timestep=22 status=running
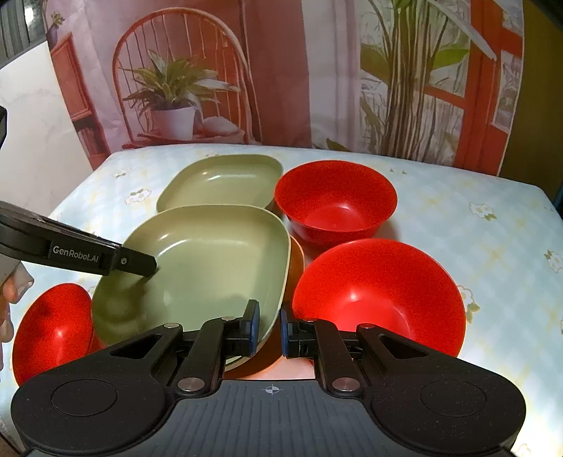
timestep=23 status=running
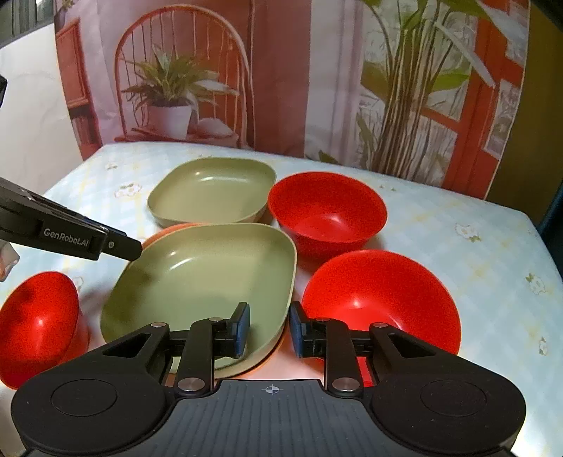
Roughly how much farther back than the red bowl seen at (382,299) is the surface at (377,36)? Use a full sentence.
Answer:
Subtracting the depth of the red bowl seen at (382,299) from that of the surface at (377,36) gives 10 cm.
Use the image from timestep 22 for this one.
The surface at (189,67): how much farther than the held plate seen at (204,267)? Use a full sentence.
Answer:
The surface at (189,67) is more remote from the camera than the held plate seen at (204,267) by 25 cm.
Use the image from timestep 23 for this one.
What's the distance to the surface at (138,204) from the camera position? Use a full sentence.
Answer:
Along the camera's viewing axis, the surface at (138,204) is 34 cm out.
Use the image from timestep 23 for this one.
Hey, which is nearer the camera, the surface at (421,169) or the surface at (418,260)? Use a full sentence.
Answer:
For the surface at (421,169) versus the surface at (418,260), closer to the camera is the surface at (418,260).
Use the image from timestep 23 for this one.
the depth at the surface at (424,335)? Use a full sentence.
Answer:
The distance from the camera to the surface at (424,335) is 17 cm.
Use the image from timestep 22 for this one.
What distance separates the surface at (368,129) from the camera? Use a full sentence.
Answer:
Looking through the camera, the surface at (368,129) is about 43 cm away.
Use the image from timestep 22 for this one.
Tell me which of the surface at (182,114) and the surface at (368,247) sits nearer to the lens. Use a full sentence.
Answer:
Between the surface at (182,114) and the surface at (368,247), the one closer to the camera is the surface at (368,247).
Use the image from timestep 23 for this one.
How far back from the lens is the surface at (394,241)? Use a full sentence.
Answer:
Along the camera's viewing axis, the surface at (394,241) is 28 cm out.
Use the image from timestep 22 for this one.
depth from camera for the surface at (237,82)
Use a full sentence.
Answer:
The distance between the lens and the surface at (237,82) is 45 cm.
